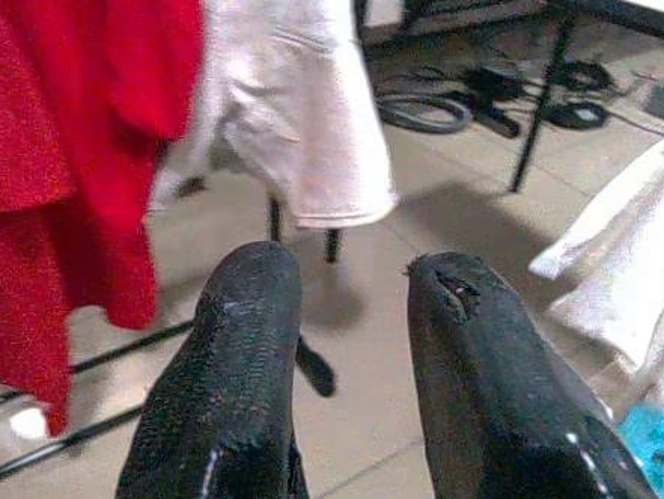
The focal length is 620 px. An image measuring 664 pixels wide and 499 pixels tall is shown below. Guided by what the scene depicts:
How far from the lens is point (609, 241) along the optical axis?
466 mm

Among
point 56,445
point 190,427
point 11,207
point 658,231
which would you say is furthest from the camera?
point 56,445

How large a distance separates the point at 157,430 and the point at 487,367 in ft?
0.115

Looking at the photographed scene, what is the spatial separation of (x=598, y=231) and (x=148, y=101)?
1.647 feet

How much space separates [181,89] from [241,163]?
19.1cm

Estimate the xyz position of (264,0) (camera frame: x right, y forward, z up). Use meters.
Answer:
(-0.079, 0.698, 0.289)

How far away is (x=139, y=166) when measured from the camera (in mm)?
785

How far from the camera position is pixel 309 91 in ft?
2.400

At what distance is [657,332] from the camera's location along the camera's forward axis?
0.439 m

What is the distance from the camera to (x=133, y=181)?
79.5 cm

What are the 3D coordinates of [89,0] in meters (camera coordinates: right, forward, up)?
(-0.264, 0.643, 0.271)

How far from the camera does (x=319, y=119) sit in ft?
2.432

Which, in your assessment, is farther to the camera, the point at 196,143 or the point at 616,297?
the point at 196,143

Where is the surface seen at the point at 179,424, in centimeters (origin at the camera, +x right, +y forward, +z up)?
(-1.5, 6.0, -1.7)

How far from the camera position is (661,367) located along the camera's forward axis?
1.431ft

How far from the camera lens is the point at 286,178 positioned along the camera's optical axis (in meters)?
0.815

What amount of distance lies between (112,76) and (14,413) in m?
0.635

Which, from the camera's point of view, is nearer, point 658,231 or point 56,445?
point 658,231

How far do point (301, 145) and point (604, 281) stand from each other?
43.0cm

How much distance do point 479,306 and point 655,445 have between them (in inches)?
16.61

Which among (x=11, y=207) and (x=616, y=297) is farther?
(x=11, y=207)

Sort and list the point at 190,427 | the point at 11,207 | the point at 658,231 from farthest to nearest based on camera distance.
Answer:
the point at 11,207, the point at 658,231, the point at 190,427

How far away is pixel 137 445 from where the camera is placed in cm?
6.1
